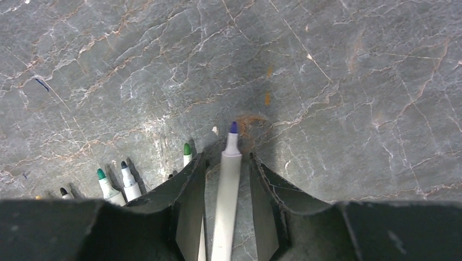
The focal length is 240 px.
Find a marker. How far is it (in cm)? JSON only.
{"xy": [231, 156], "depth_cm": 14.8}
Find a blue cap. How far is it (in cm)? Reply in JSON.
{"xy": [233, 130], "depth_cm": 14.9}
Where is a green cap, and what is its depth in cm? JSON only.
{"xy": [101, 176], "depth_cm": 15.6}
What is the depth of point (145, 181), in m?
0.159
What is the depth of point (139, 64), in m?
0.146
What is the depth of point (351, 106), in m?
0.144
